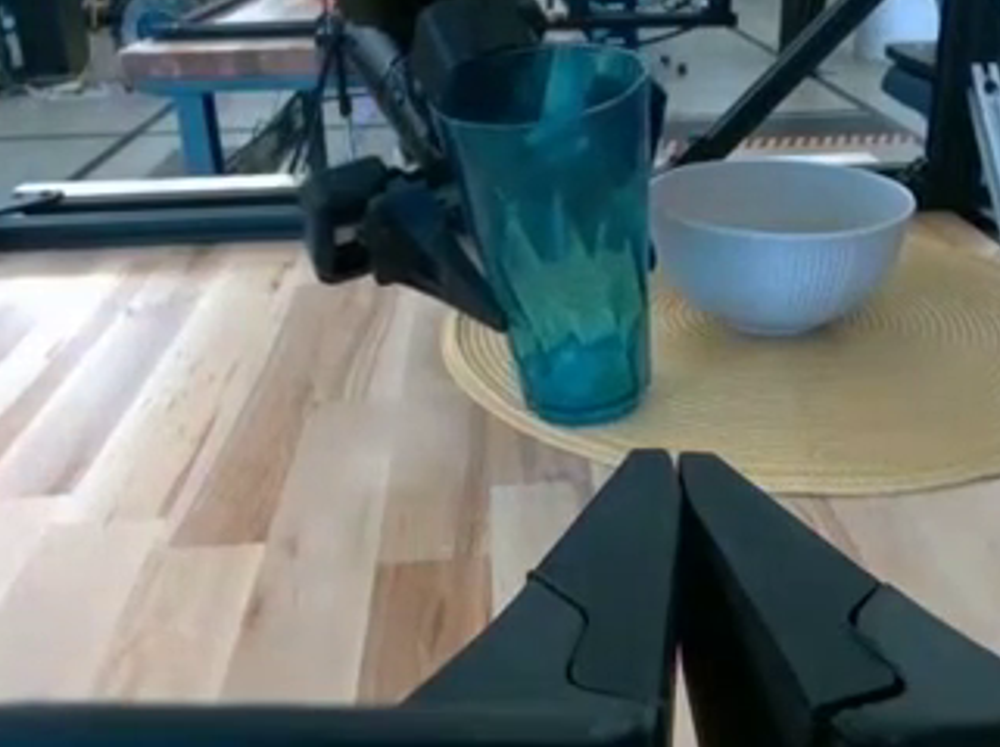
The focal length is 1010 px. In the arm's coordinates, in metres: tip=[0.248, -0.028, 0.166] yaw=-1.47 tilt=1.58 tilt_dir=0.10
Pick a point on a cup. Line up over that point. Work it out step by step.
Cup: at (549, 126)
Going straight down, the gripper lands: below the picture
Offset right in the picture ≈ -0.029 m
Offset up in the picture ≈ 0.300 m
Picture right, in the arm's axes = (cos(yaw), sin(yaw)) = (cos(-1.47), sin(-1.47)) = (0.101, -0.995)
Picture up, in the arm's axes = (-sin(yaw), cos(yaw)) = (0.995, 0.101)
Move = offset right × picture right + offset up × picture up = -0.029 × (0.101, -0.995) + 0.300 × (0.995, 0.101) = (0.296, 0.059) m
Goal = tip + move = (0.248, -0.028) + (0.296, 0.059) = (0.544, 0.031) m
Distance to move = √(0.296² + 0.059²) = 0.302 m
Already lined up (within 0.02 m)? 0.302 ≥ 0.02, so no
